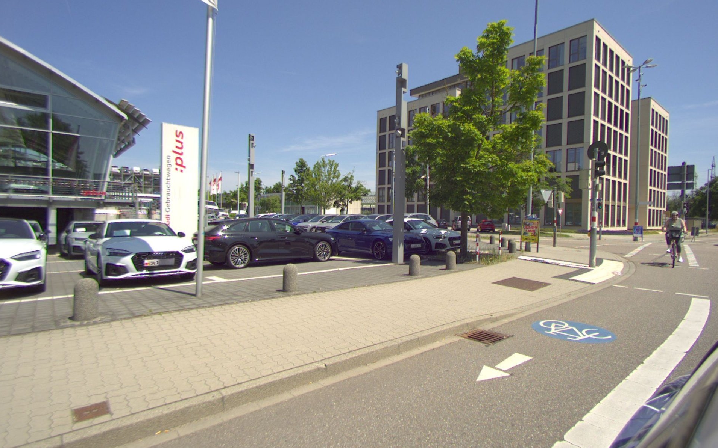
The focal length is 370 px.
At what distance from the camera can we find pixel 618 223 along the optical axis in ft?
181

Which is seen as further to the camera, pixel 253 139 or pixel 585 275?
pixel 253 139

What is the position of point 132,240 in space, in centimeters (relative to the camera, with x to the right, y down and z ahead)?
(-467, 32, 765)

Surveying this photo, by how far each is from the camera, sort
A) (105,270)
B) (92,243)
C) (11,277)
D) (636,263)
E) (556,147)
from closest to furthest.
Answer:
(11,277) < (105,270) < (92,243) < (636,263) < (556,147)

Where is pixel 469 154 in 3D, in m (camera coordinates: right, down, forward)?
(3.54, -2.15, 11.97)

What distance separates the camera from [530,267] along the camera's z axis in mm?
10404

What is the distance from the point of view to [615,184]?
55.2 metres

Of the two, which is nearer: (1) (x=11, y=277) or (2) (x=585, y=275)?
(1) (x=11, y=277)

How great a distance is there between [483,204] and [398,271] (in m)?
4.65

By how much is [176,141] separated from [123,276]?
6.52 meters

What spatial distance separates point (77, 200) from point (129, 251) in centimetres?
1582

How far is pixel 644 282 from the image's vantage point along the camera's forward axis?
343 inches

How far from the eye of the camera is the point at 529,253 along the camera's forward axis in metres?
13.9

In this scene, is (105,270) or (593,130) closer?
(105,270)

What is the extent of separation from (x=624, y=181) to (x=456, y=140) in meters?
59.1

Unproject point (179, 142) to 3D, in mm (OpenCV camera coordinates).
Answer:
(-5975, -2603, 12356)

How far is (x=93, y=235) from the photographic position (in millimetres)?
8109

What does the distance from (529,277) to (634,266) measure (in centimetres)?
535

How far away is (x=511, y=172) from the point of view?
1119 centimetres

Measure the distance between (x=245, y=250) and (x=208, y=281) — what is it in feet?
9.35

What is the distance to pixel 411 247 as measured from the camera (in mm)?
12748

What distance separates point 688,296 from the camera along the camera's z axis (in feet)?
23.5

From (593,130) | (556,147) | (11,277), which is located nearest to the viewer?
(11,277)
